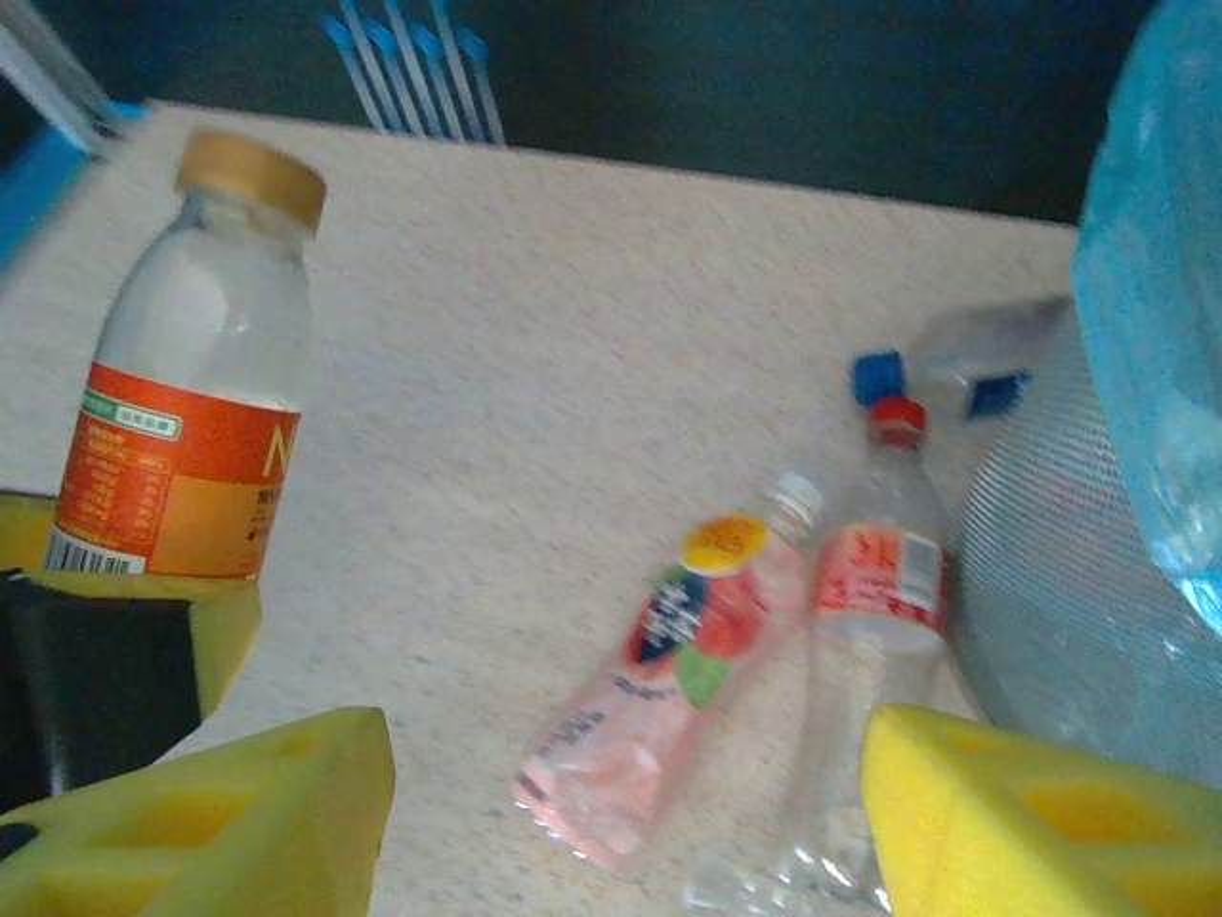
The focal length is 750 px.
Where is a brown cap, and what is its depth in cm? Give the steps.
Position in the image: (231, 163)
Endpoints: (246, 200), (266, 146)
Size in the image = sqrt((266 - 246)**2 + (200 - 146)**2) = 58 px
True size ~ 1.6 cm
Depth = focal length * true size / size in the image = 750 * 1.6 / 58 = 20.7 cm
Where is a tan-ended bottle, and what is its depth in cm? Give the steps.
Position in the image: (180, 453)
Endpoints: (150, 572), (257, 142)
Size in the image = sqrt((257 - 150)**2 + (572 - 142)**2) = 443 px
True size ~ 12.4 cm
Depth = focal length * true size / size in the image = 750 * 12.4 / 443 = 21.0 cm
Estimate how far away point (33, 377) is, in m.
0.54
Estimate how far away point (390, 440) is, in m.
0.48
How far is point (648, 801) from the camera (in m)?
0.32
